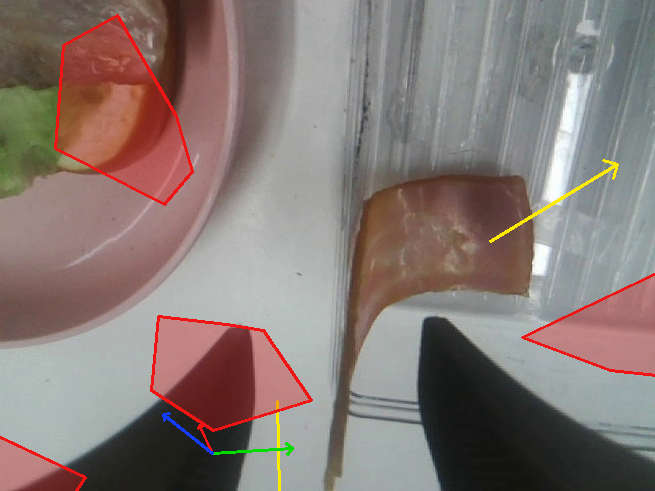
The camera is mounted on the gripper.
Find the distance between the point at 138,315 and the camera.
20.2 cm
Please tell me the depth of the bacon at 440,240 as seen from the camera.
16.9 cm
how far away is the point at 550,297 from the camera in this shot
18.0 cm
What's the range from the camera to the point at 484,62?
15.5 cm
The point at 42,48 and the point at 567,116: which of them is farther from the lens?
the point at 567,116
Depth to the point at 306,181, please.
17.5 cm
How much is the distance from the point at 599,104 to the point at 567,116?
0.9 cm
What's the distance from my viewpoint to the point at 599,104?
15.6 cm
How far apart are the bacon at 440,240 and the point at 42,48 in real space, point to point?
12.7 cm
